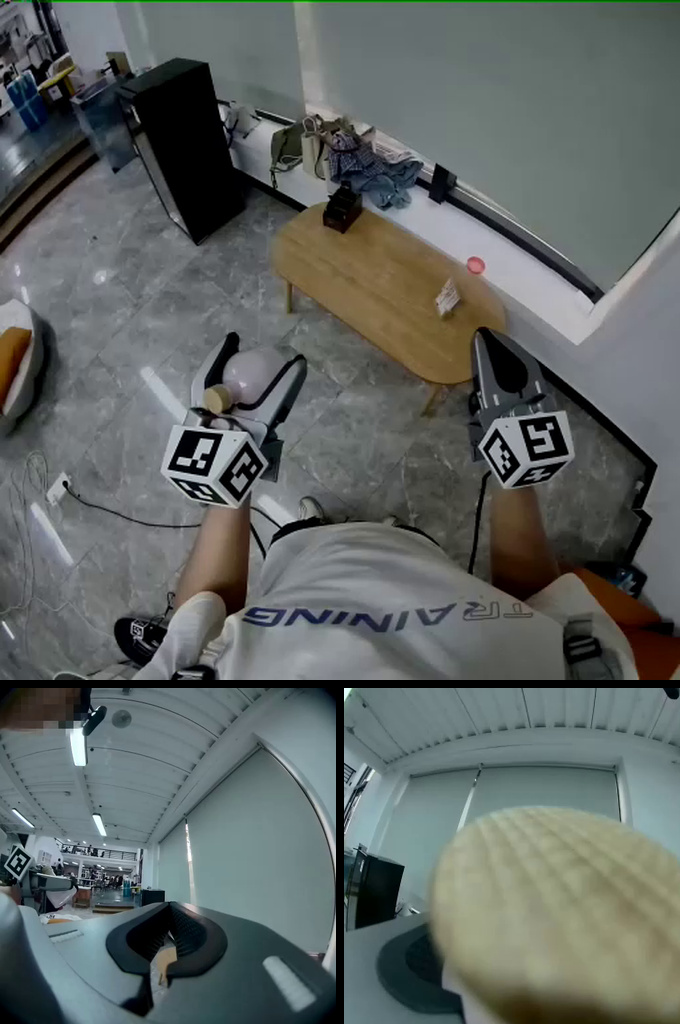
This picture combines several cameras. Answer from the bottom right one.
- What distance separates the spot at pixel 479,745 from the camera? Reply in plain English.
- 1.5 m or so.
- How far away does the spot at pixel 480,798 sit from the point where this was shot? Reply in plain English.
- Roughly 1.6 m.
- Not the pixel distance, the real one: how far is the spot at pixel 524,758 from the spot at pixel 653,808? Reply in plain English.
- It's about 1.5 m.
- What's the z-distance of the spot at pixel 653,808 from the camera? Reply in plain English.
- Depth: 0.8 m.
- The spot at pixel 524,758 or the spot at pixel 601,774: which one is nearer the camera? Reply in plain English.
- Closer: the spot at pixel 601,774
